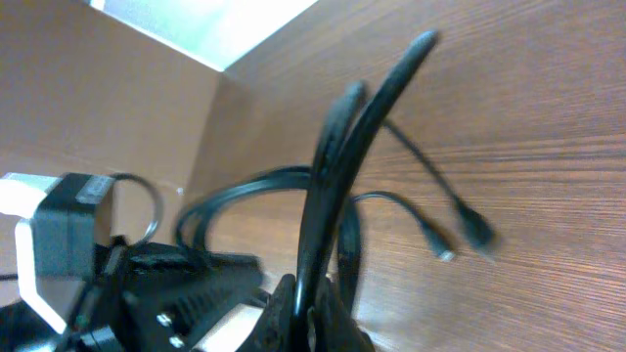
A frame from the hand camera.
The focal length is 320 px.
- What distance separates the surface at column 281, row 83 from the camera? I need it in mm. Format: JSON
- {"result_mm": 684}
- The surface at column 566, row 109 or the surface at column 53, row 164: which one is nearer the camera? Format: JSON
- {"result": "surface at column 566, row 109"}
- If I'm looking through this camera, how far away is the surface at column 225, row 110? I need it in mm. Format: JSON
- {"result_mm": 903}
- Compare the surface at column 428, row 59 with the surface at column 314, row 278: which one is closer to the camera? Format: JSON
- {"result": "surface at column 314, row 278"}
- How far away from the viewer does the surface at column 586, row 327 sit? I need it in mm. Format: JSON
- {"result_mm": 212}
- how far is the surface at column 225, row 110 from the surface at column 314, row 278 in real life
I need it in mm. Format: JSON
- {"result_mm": 883}
